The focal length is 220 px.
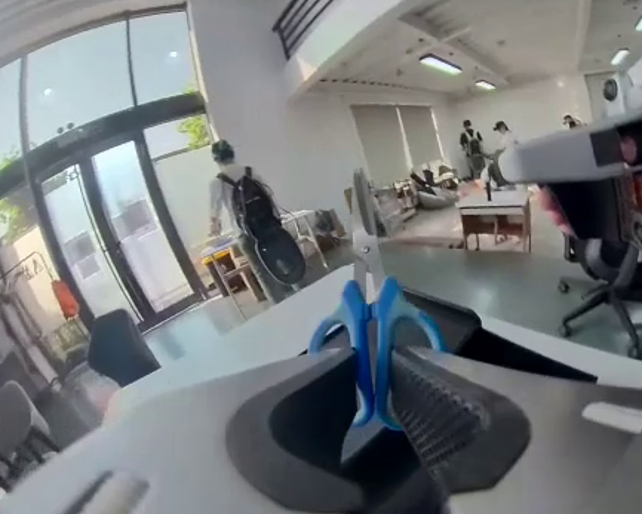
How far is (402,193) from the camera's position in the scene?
14.610 feet

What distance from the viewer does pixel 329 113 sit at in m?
3.34

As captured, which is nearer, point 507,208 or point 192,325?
point 507,208

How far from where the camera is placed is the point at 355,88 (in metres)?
3.37

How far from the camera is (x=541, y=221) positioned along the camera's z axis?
6.177 feet

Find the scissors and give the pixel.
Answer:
(368, 326)

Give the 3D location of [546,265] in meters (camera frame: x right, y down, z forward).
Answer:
(1.754, 0.104, 1.223)

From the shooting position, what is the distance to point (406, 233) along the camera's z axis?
3.43m

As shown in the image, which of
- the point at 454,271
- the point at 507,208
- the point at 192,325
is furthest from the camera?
the point at 192,325

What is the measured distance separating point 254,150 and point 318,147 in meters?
1.01

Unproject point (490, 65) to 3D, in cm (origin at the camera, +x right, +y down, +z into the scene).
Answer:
(291.3, -357.8, 252.7)

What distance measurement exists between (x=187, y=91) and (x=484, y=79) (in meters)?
5.59

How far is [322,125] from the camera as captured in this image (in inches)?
130.72

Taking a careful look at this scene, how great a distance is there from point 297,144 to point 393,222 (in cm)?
201.7

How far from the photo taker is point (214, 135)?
8.811 ft

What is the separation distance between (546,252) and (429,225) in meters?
2.07

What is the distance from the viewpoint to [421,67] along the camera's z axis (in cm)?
287.1

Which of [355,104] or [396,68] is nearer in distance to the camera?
[396,68]
